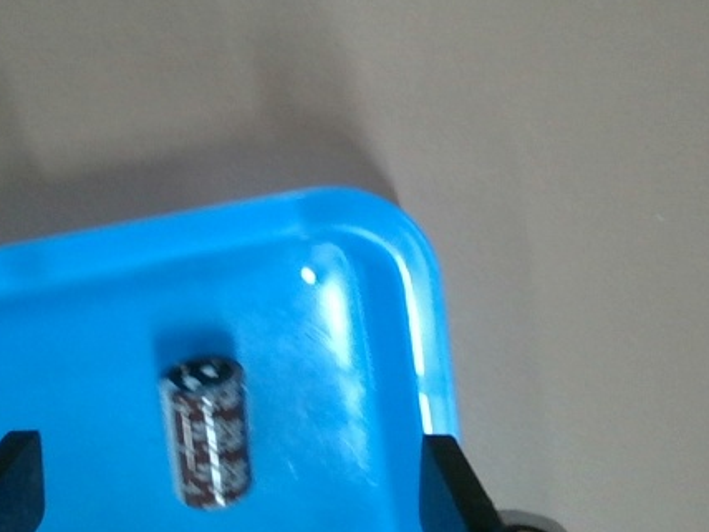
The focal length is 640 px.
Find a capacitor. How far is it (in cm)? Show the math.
Pixel: (207, 436)
Edge pixels: (198, 358), (217, 508)
Size in the image = √((217 - 198)² + (508 - 358)²) = 151 px
Actual size ≈ 5.2 cm
Distance = focal length × actual size / size in the image = 640 × 5.2 / 151 = 22.0 cm
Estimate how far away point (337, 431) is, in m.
0.249
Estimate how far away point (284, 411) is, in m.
0.246
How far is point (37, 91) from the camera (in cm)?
21.7
